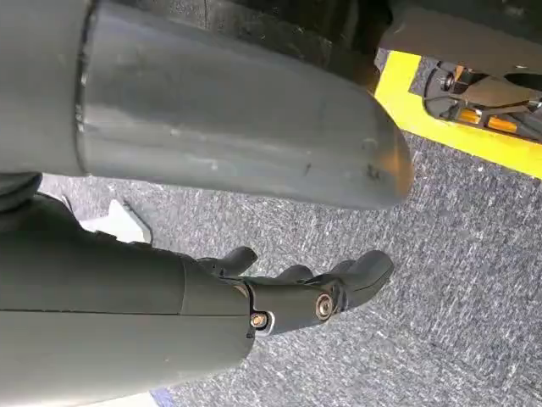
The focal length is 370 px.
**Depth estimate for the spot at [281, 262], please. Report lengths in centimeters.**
It's 78.0cm away.

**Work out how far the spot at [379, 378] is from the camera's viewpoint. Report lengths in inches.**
24.8in, roughly.

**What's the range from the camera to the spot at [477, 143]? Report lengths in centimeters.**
50.4cm, roughly.

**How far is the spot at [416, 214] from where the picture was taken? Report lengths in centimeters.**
Roughly 57.2cm from the viewpoint.

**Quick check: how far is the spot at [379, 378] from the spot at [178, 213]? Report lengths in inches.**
~26.3in

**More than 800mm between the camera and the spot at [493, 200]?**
Nope

